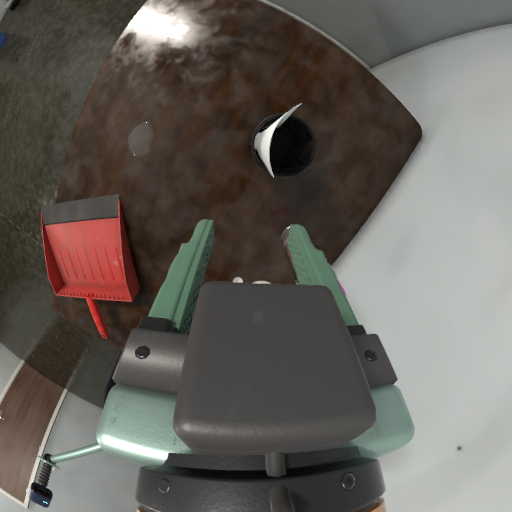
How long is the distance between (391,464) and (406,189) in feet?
1.43

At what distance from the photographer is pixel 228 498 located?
20 millimetres

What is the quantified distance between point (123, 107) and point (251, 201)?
298 millimetres

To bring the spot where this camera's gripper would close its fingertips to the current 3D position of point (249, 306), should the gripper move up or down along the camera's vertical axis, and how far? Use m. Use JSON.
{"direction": "down", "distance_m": 0.028}

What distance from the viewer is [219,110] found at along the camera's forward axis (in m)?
0.31

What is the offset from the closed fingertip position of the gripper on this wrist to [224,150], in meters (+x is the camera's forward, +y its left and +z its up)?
(0.178, 0.049, 0.158)

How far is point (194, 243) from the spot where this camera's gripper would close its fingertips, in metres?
0.05

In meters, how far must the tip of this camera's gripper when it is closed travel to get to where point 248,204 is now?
0.24

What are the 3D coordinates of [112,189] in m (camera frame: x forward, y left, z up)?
(0.357, 0.273, 0.127)

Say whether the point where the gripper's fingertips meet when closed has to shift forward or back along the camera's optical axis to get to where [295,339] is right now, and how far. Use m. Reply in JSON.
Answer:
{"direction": "back", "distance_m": 0.130}

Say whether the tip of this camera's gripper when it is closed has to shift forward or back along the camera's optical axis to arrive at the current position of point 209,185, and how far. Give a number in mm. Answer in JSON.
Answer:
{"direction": "forward", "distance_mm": 204}

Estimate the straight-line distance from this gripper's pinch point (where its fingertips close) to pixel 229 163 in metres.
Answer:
0.24

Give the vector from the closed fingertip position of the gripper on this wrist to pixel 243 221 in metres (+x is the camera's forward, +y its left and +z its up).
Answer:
(0.239, 0.019, 0.045)

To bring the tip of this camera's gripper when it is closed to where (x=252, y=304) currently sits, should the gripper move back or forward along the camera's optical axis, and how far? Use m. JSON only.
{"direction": "back", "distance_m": 0.123}

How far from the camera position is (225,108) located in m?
0.31

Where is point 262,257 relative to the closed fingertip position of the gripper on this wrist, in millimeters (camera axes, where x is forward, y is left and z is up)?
(276, -16, -21)

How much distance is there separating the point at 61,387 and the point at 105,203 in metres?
3.64

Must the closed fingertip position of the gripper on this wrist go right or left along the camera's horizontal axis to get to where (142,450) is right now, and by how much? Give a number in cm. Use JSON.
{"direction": "left", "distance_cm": 2.1}

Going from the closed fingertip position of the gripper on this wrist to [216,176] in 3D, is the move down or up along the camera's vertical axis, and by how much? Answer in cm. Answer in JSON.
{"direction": "up", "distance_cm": 11.8}

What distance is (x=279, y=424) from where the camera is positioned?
0.03 meters
